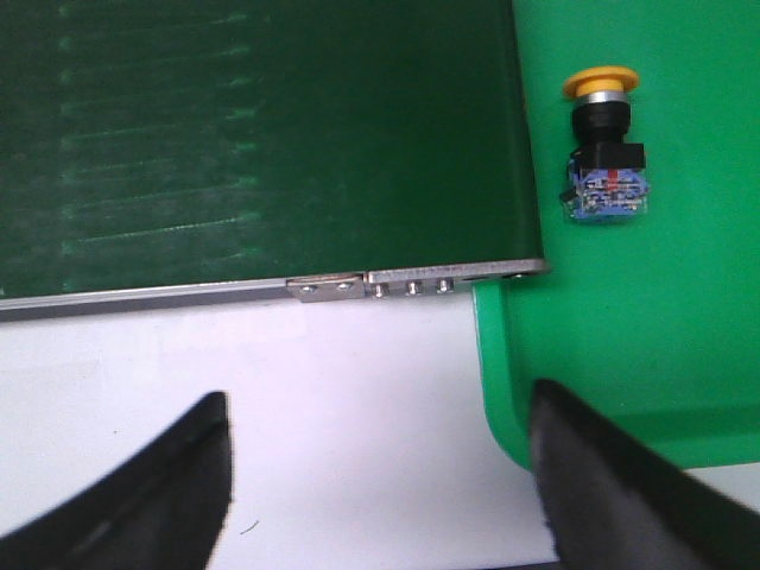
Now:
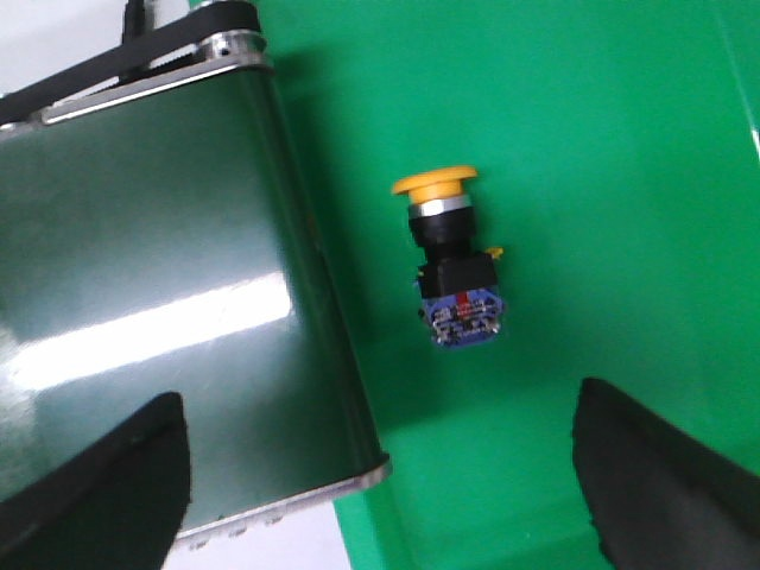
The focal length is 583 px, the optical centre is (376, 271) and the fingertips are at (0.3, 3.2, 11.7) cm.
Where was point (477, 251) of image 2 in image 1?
[629, 143]
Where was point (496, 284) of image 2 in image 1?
[644, 169]
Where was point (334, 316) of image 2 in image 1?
[525, 138]
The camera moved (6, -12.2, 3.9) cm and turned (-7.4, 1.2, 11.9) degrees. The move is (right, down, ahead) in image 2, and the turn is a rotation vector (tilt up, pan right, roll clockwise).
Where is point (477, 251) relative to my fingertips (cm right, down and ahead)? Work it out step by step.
Same point in image 1: (629, 143)
Lens distortion: small
Without the rotation = (629, 143) rotated by (7.4, -1.2, -11.9) degrees = (585, 12)
Shift in y = 12 − 251 = -239 px
Pixels from centre = 12 − 271 = -259 px
Depth = (focal length × move down − pixels from centre × move ahead) / shift = (583 × (-12.2) − (-259) × 3.9) / (-239) = (-7112.6 − (-1010.1)) / (-239) = -6102.5 / (-239) = 25.5 cm
Right of the camera = (x − centre x) × depth / focal length = (477 − 376) × 25.5 / 583 = 4.4 cm
Down from the camera = (y − centre y) × depth / focal length = (251 − 271) × 25.5 / 583 = -0.9 cm
Offset = (right, down, depth) − fingertips = (4.4, -0.9, 25.5) − (0.3, 3.2, 11.7) = (4.1, -4.1, 13.8) cm
Would closing now pinch that exact spot? no
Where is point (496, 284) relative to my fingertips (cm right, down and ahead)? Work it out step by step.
Same point in image 1: (644, 169)
Lens distortion: small
Without the rotation = (644, 169) rotated by (7.4, -1.2, -11.9) degrees = (604, 37)
Shift in y = 37 − 284 = -247 px
Pixels from centre = 37 − 271 = -234 px
Depth = (focal length × move down − pixels from centre × move ahead) / shift = (583 × (-12.2) − (-234) × 3.9) / (-247) = (-7112.6 − (-912.6)) / (-247) = -6200 / (-247) = 25.1 cm
Right of the camera = (x − centre x) × depth / focal length = (496 − 376) × 25.1 / 583 = 5.2 cm
Down from the camera = (y − centre y) × depth / focal length = (284 − 271) × 25.1 / 583 = 0.6 cm
Offset = (right, down, depth) − fingertips = (5.2, 0.6, 25.1) − (0.3, 3.2, 11.7) = (4.9, -2.6, 13.4) cm
Would closing now pinch that exact spot? no
